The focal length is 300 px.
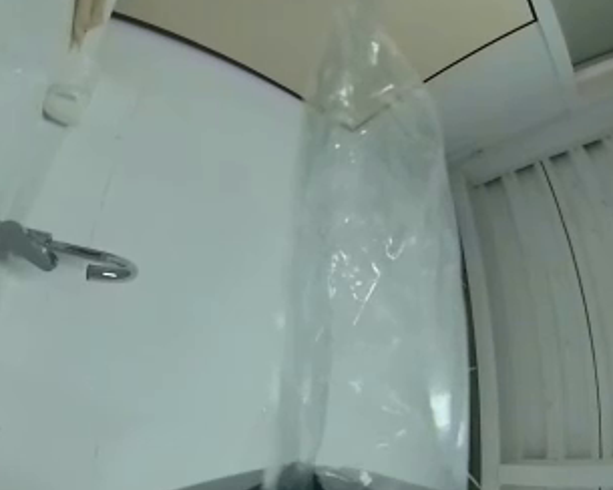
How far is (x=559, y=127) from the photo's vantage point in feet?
5.159

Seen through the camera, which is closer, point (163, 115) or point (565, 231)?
point (163, 115)

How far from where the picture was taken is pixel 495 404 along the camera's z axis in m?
1.226

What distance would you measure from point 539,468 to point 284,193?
1.634m

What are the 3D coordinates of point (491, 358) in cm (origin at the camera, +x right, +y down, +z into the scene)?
(97.4, 55.2, 134.8)

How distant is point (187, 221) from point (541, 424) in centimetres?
176.7

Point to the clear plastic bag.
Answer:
(366,314)

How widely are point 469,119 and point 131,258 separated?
1834 mm

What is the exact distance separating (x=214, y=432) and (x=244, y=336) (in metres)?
0.228

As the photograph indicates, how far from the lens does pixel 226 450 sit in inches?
20.80

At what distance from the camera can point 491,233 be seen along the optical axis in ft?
5.741

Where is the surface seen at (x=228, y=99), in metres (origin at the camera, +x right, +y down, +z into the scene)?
(-0.240, -0.462, 0.936)

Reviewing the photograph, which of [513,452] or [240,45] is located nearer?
[240,45]

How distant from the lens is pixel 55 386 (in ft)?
1.269

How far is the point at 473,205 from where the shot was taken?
192.8 cm

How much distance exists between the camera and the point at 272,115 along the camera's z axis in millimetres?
1059

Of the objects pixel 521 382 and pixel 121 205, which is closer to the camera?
pixel 121 205

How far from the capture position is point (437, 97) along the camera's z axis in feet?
4.917
